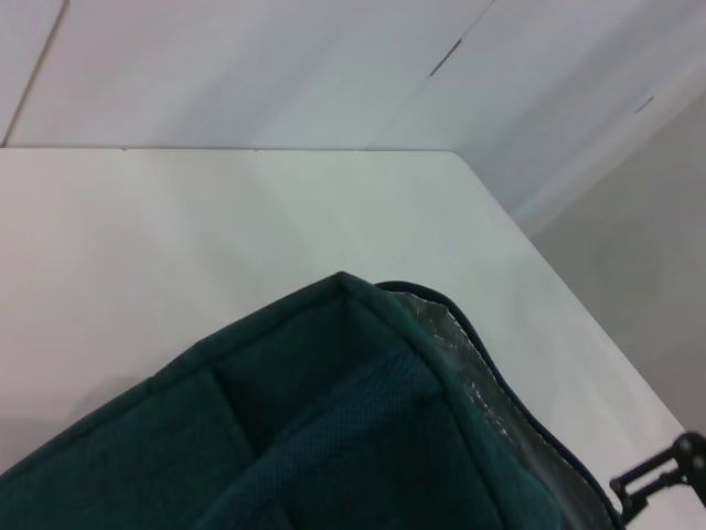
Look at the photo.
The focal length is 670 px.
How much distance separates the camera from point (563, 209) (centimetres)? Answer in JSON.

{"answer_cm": 163.4}

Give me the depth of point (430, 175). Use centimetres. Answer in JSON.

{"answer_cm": 79.4}

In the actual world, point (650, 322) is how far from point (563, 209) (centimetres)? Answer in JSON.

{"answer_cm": 33.0}

